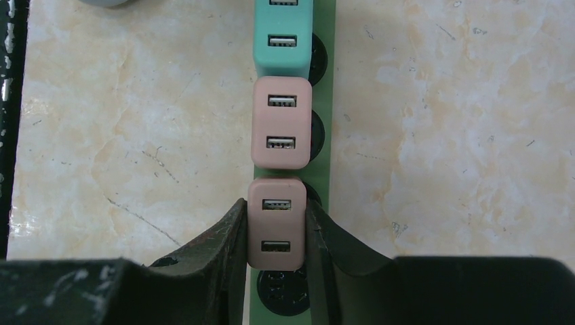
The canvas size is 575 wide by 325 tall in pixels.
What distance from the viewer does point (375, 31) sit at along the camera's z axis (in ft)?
0.679

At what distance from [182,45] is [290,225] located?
5.88 inches

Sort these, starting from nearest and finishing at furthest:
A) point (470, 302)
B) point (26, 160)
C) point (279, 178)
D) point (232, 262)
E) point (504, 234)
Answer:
1. point (470, 302)
2. point (232, 262)
3. point (279, 178)
4. point (26, 160)
5. point (504, 234)

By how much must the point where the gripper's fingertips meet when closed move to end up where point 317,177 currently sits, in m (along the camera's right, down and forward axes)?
(0.021, -0.013, 0.024)

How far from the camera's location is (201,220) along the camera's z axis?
20.3cm

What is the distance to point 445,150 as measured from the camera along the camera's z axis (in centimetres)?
21.2

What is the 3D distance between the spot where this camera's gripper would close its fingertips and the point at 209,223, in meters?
0.077

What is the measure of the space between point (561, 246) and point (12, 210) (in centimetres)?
39.4

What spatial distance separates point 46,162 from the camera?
0.642 feet

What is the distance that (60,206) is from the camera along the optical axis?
0.197 metres

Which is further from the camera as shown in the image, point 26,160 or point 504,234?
point 504,234

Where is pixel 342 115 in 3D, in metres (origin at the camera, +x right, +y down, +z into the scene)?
(0.038, -0.035, 0.207)

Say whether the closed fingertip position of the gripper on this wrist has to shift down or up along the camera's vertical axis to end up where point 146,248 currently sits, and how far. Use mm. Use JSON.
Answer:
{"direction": "down", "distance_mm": 38}

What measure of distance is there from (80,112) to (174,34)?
0.273 feet

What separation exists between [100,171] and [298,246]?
0.153m

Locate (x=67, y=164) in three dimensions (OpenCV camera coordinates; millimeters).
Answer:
(-149, 0, 197)

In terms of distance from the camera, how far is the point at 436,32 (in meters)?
0.209

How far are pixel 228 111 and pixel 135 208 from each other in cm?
9.2

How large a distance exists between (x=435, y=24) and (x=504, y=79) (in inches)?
2.58

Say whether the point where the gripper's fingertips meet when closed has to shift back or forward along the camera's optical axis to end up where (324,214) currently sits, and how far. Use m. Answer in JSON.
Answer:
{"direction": "back", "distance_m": 0.032}

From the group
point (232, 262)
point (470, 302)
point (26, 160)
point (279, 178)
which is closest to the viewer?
point (470, 302)

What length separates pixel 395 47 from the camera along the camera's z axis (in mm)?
208

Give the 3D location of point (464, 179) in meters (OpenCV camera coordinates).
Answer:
(0.129, 0.011, 0.213)

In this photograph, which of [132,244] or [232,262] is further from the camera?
[132,244]

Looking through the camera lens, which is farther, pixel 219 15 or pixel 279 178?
pixel 219 15

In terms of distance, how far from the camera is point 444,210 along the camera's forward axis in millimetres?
213

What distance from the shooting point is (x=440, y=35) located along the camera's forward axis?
8.26 inches
